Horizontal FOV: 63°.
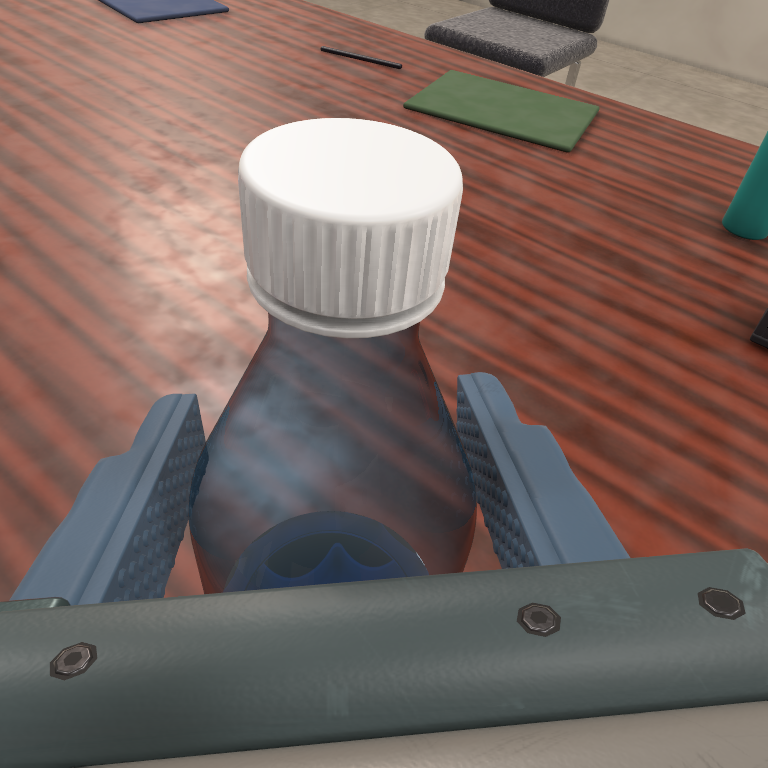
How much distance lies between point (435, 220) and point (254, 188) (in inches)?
0.95

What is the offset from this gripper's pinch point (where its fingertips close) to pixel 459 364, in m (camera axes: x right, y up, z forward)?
(0.081, 0.026, 0.394)

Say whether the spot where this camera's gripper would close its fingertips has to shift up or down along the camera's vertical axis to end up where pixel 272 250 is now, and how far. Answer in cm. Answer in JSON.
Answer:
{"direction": "up", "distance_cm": 2.7}

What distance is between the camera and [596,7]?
7.661 ft

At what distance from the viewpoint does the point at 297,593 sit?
0.074 m

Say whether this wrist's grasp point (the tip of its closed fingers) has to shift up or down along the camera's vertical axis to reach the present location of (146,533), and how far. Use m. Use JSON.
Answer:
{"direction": "down", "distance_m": 0.018}

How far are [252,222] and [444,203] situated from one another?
0.086ft

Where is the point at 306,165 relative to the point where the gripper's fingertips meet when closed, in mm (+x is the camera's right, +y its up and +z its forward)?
(3, 39, -77)

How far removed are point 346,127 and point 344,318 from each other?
0.100ft

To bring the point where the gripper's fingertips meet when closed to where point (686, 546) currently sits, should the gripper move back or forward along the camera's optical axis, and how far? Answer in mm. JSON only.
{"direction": "forward", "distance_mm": 276}

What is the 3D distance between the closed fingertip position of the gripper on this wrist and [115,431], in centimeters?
36.2

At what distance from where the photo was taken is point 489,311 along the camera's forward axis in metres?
0.617

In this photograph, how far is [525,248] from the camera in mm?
708

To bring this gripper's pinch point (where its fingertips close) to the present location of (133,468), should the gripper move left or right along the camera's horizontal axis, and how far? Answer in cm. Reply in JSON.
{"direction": "left", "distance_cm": 3.6}

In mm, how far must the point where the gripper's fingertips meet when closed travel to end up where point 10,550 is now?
336

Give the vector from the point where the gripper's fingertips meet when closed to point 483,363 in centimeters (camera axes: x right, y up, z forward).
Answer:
(10.3, 2.7, 39.8)

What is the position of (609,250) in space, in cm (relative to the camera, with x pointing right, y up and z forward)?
(26.0, 15.4, 72.0)

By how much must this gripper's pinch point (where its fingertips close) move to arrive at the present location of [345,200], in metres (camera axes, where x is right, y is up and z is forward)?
(0.009, 0.032, -0.083)

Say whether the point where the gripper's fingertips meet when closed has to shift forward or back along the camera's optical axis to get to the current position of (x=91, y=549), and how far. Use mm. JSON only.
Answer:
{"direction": "back", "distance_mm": 61}

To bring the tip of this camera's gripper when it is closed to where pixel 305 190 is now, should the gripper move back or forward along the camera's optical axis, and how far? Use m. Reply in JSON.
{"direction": "back", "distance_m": 0.082}
